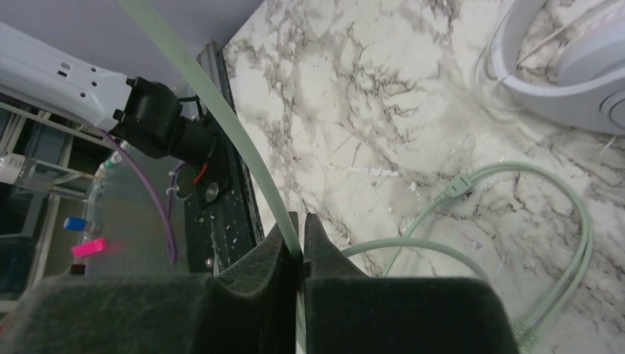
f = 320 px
What's the camera depth reading for the spot at (41, 200) (cm)? Just the number.
=> 185.1
What's the camera depth reading for the spot at (40, 223) (cm)? Just the number.
=> 180.1
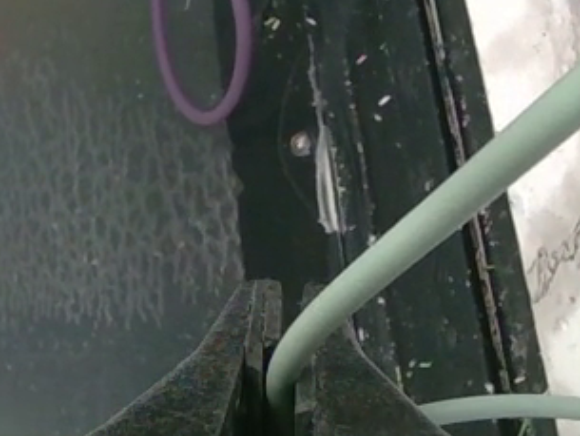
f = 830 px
What's the camera depth reading for the spot at (502, 381) (cm)? Just the number.
=> 33.1
What's the camera depth reading for the spot at (352, 90) (cm)? Just the number.
=> 40.3
